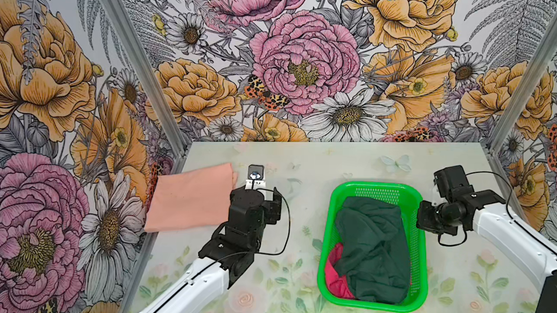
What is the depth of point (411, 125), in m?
1.22
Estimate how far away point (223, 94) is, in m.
1.10
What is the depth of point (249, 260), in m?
0.62
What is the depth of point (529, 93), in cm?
106.6
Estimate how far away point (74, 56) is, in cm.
74.4
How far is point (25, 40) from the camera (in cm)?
61.9
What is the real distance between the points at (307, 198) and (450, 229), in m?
0.47
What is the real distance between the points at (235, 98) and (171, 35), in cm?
25.9
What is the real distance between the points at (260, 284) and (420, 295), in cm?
42.4
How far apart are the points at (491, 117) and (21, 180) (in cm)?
132.1
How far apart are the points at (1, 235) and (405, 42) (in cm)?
102.4
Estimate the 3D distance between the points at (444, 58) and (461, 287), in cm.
67.4
